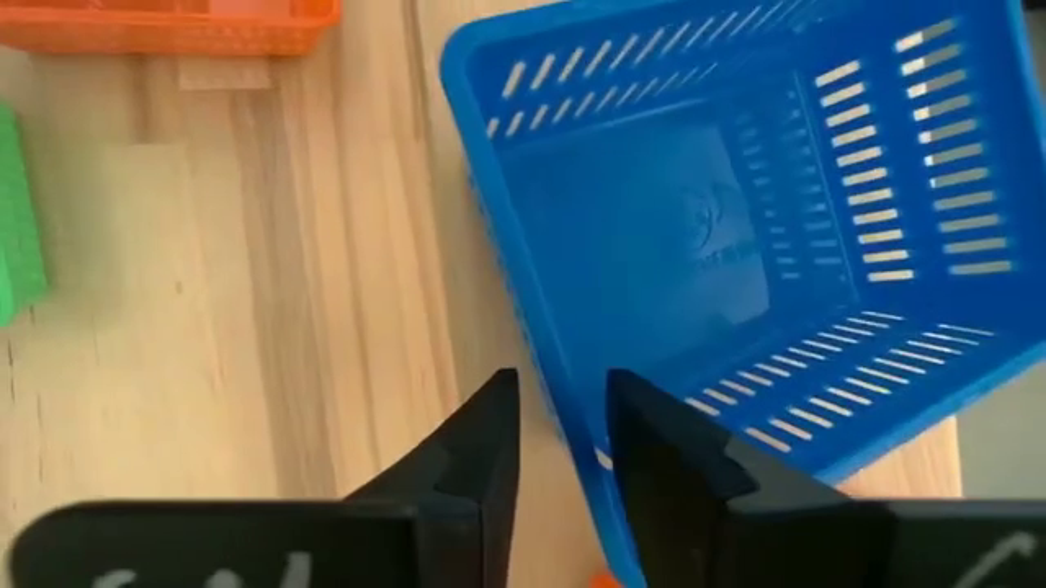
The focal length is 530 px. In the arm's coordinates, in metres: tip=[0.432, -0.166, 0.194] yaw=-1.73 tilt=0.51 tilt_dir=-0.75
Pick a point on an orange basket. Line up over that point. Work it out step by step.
Orange basket: at (175, 26)
Going straight down, the gripper lands at: (550, 383)
Offset right in the picture ≈ -0.117 m
Offset up in the picture ≈ 0.138 m
Picture right, in the arm's axes = (cos(yaw), sin(yaw)) = (cos(-1.73), sin(-1.73)) = (-0.159, -0.987)
Picture up, in the arm's axes = (-sin(yaw), cos(yaw)) = (0.987, -0.159)
Move = offset right * picture right + offset up * picture up = -0.117 * (-0.159, -0.987) + 0.138 * (0.987, -0.159) = (0.155, 0.094) m
New position = tip + move = (0.432, -0.166) + (0.155, 0.094) = (0.587, -0.072) m
Distance to move = sqrt(0.155^2 + 0.094^2) = 0.181 m
Lined up before moving (within 0.02 m)? 0.181 >= 0.02, so no
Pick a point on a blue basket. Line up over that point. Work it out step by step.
Blue basket: at (757, 162)
Going straight down, the gripper lands at: (550, 383)
Offset right in the picture ≈ 0.171 m
Offset up in the picture ≈ 0.104 m
Picture right, in the arm's axes = (cos(yaw), sin(yaw)) = (cos(-1.73), sin(-1.73)) = (-0.159, -0.987)
Picture up, in the arm's axes = (-sin(yaw), cos(yaw)) = (0.987, -0.159)
Move = offset right * picture right + offset up * picture up = 0.171 * (-0.159, -0.987) + 0.104 * (0.987, -0.159) = (0.075, -0.185) m
New position = tip + move = (0.432, -0.166) + (0.075, -0.185) = (0.507, -0.351) m
Distance to move = sqrt(0.075^2 + (-0.185)^2) = 0.200 m
Lined up before moving (within 0.02 m)? 0.200 >= 0.02, so no
